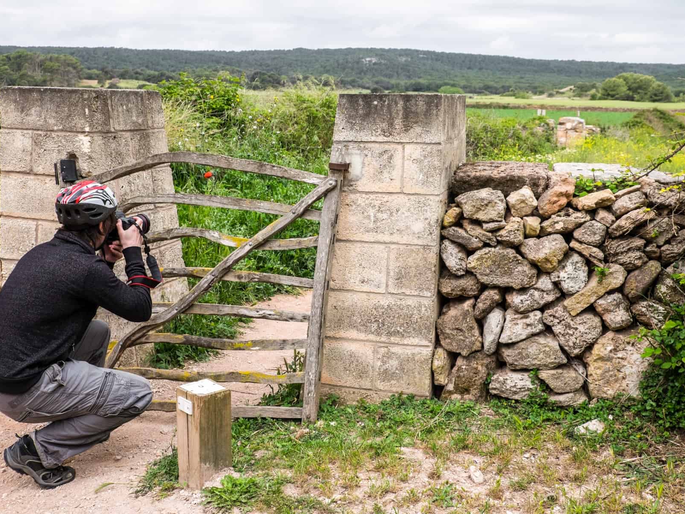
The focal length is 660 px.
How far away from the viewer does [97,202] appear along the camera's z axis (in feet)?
11.9

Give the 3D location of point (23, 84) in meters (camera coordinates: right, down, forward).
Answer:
(-3.11, -1.68, 6.36)

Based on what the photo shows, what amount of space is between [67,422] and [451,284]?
8.40ft

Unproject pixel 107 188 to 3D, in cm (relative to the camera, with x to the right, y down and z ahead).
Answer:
(-135, -39, 376)

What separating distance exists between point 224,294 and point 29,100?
296 centimetres

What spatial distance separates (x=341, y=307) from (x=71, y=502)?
6.70ft

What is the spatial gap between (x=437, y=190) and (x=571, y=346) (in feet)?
4.51

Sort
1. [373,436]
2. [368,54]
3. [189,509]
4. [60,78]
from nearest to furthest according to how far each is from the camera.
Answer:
[189,509] → [373,436] → [60,78] → [368,54]

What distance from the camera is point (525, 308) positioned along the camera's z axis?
443 cm

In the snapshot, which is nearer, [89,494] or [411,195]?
[89,494]

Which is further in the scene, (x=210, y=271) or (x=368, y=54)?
(x=368, y=54)

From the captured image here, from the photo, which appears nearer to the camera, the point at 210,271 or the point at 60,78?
the point at 210,271

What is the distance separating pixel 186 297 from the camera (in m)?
4.47

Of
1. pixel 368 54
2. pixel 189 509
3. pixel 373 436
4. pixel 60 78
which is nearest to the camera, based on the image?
pixel 189 509

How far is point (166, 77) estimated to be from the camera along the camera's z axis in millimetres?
17598

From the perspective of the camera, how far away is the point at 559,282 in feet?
14.4

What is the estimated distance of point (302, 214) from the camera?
4463mm

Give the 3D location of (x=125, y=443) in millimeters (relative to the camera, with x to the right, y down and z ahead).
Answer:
(-1420, 1221, 4284)

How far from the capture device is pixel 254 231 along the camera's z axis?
838 cm

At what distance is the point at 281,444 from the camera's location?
4.04 metres

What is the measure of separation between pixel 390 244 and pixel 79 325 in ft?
6.62

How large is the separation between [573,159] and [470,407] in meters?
7.40

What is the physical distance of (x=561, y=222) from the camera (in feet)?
14.3
